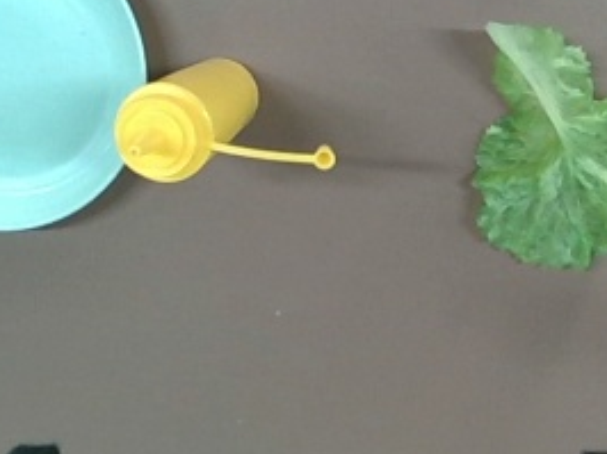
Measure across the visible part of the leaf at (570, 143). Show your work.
True size ≈ 13.6 cm
Opposite edges: (560, 265), (579, 49)
Apparent size = √((579 - 560)² + (265 - 49)²) = 217 px
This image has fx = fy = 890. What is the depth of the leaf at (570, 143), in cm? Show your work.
Distance = focal length · true size / apparent size = 890 · 13.6 / 217 = 55.8 cm
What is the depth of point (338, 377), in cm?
59.0
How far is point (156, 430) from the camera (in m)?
0.602
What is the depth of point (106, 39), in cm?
53.8
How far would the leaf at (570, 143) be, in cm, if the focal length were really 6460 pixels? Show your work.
Distance = focal length · true size / apparent size = 6460 · 13.6 / 217 = 404.9 cm
